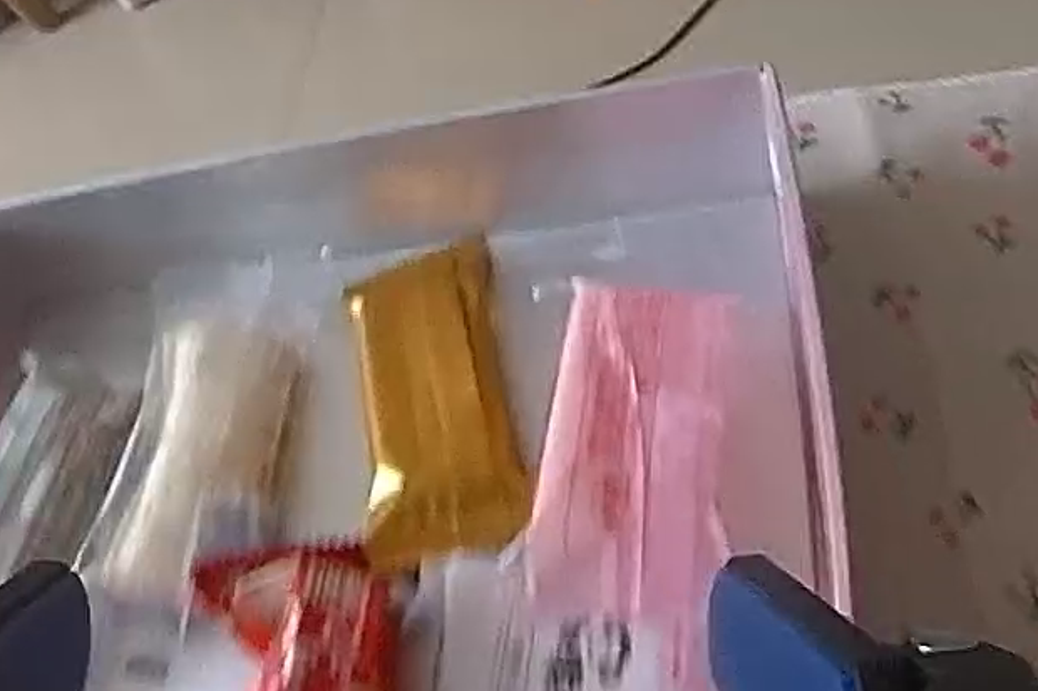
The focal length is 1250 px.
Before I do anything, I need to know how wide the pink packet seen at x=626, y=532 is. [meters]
0.04
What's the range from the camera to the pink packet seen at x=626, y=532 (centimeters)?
24
